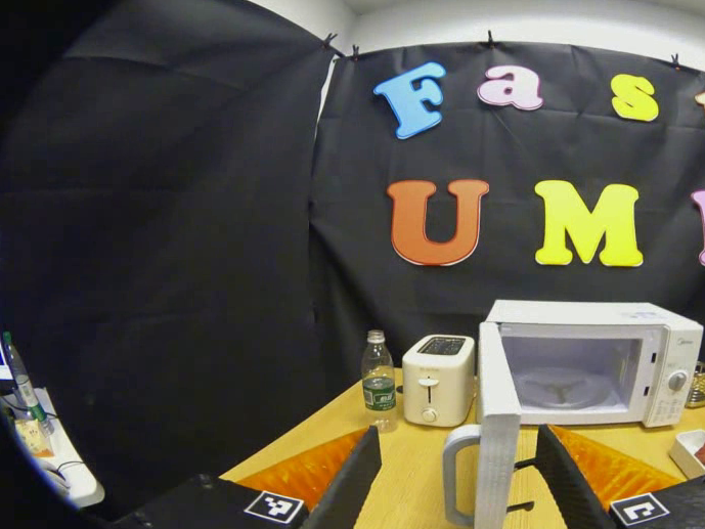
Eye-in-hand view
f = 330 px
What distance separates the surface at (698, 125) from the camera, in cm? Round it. 50
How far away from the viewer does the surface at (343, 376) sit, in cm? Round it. 100
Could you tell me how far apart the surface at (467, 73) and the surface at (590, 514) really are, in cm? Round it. 124
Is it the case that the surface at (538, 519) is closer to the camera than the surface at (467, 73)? yes
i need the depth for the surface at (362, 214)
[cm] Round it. 99
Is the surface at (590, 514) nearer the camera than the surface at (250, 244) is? yes
